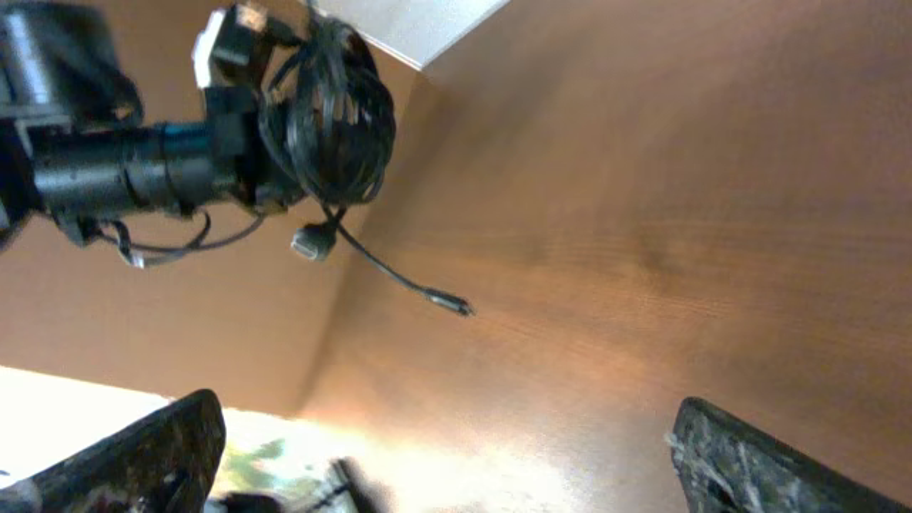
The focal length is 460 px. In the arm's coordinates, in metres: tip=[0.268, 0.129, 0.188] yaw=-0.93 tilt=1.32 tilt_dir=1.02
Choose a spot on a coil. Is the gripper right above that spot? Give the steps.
Coil: at (335, 121)
Going straight down, the gripper lands: below the image
Offset right in the image: about -0.080 m
Offset up in the image: about 0.182 m
Image right, in the arm's axes = (cos(yaw), sin(yaw)) = (cos(-0.93), sin(-0.93)) = (0.598, -0.802)
Image up, in the arm's axes = (-sin(yaw), cos(yaw)) = (0.802, 0.598)
Move = offset right * image right + offset up * image up = -0.080 * (0.598, -0.802) + 0.182 * (0.802, 0.598) = (0.098, 0.173) m
New position = tip + move = (0.268, 0.129) + (0.098, 0.173) = (0.366, 0.302) m
Length of the move = sqrt(0.098^2 + 0.173^2) = 0.199 m
Lined up (within 0.02 m)? 0.199 >= 0.02, so no
